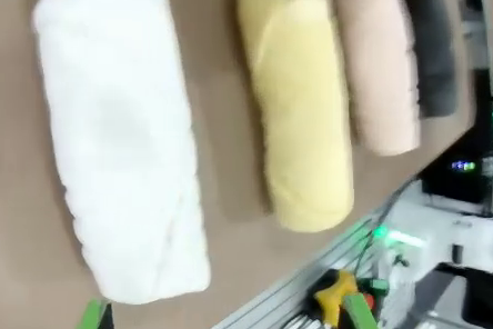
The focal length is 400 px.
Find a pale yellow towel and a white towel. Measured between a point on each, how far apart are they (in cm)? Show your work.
Pale yellow towel: at (293, 56), depth ≈ 30.6 cm
White towel: at (108, 49), depth ≈ 20.2 cm
Offset in the image plane ≈ 12.3 cm
Depth offset = 30.6 − 20.2 = 10.4 cm
Straight-line distance = √(offset in the image plane² + depth offset²) = √(12.3² + 10.4²) = 16.1 cm
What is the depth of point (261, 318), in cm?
63.4
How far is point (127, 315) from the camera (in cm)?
31.4
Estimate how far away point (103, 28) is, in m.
0.197
